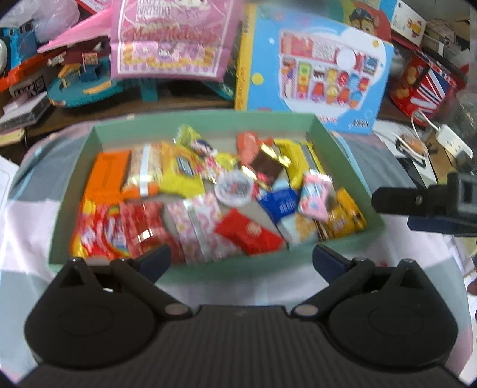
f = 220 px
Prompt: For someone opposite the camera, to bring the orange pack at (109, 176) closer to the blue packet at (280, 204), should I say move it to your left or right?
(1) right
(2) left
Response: (2) left

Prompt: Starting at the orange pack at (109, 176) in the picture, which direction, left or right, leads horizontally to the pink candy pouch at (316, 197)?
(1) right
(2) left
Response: (1) right

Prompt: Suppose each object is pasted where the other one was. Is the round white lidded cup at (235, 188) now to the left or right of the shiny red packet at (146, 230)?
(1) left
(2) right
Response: (1) left

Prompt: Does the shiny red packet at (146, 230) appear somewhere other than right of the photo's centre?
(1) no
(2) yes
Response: (2) yes

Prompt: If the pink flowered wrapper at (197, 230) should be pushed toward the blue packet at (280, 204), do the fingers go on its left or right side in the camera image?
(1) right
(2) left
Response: (2) left

